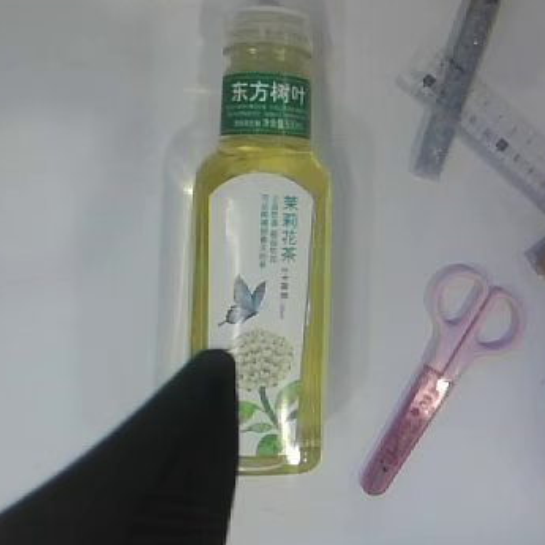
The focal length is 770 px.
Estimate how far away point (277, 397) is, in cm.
32.7
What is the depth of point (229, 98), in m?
0.34
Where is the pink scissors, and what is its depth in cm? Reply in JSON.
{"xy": [457, 345], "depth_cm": 40.2}
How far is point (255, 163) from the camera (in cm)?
33.2
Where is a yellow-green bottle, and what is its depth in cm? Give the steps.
Location: (261, 195)
Endpoints: (260, 8), (260, 473)
Span in pixels = 473 - 8 = 465 px
Actual span ≈ 20.1 cm
Depth = focal length · actual span / span in pixels = 770 · 20.1 / 465 = 33.3 cm
